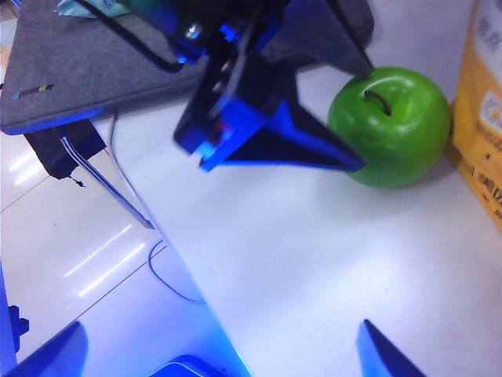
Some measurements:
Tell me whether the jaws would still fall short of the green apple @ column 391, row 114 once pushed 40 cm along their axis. No
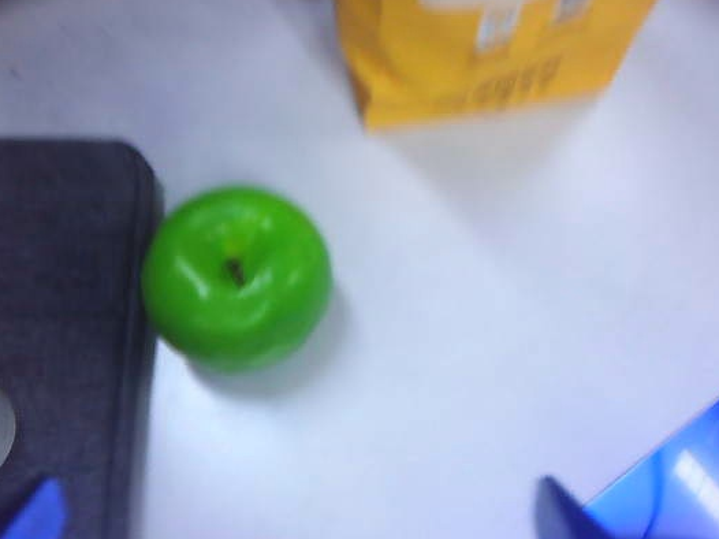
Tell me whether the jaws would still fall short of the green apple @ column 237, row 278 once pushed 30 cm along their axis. No
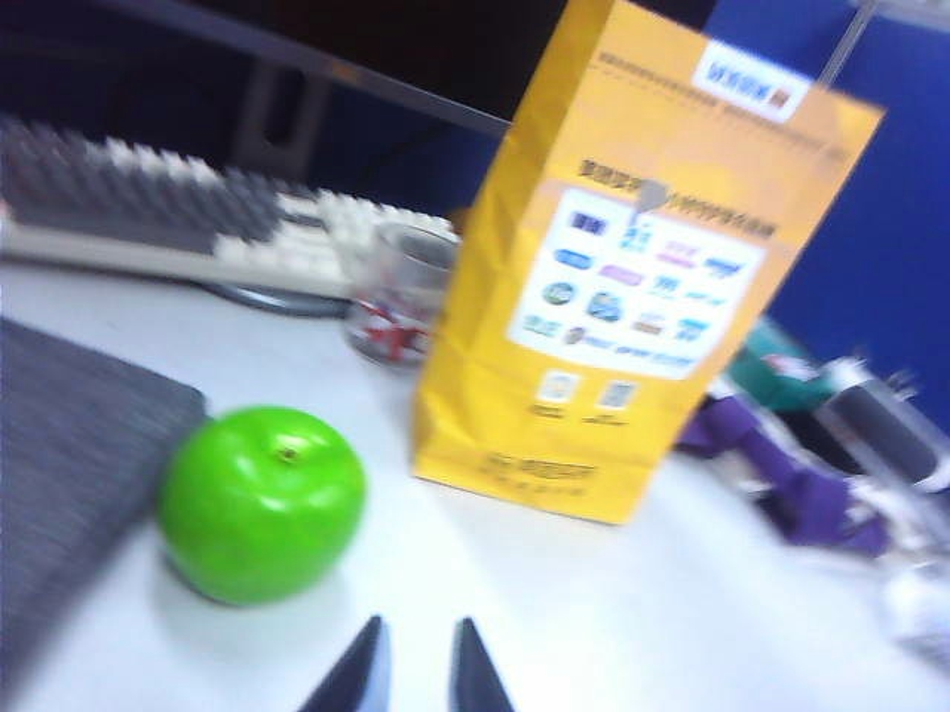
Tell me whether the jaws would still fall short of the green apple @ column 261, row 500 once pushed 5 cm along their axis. Yes
